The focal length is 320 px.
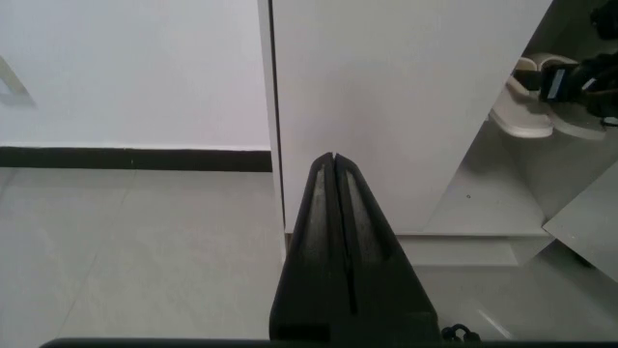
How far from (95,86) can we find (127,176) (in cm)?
22.0

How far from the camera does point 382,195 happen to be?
42.6cm

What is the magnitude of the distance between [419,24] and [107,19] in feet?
1.638

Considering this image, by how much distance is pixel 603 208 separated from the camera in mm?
428

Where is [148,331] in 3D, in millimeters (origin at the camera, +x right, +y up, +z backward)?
(-266, -260, -526)

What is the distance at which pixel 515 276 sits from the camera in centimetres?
61.1

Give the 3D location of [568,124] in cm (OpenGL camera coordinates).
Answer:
(30.4, 6.1, -35.7)

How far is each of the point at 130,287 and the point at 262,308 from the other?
24.9cm

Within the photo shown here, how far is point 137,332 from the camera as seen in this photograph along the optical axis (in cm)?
52.1

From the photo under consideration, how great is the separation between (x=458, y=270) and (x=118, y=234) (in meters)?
0.693

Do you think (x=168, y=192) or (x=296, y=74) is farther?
(x=168, y=192)

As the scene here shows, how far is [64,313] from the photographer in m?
0.550

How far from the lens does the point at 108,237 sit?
63.8 cm

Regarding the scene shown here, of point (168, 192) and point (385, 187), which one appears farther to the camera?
point (168, 192)

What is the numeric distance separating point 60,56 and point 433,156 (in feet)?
2.091

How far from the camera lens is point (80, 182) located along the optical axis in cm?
71.6

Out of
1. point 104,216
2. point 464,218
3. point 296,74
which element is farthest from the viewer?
point 104,216

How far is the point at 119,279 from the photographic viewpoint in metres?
0.587

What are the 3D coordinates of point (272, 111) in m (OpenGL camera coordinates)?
(-0.034, 0.066, -0.319)

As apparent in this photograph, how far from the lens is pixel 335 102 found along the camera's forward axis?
314 millimetres

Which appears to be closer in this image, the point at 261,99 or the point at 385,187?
the point at 385,187

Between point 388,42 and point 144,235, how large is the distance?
598mm

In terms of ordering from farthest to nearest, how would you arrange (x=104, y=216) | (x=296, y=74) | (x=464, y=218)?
(x=104, y=216), (x=464, y=218), (x=296, y=74)
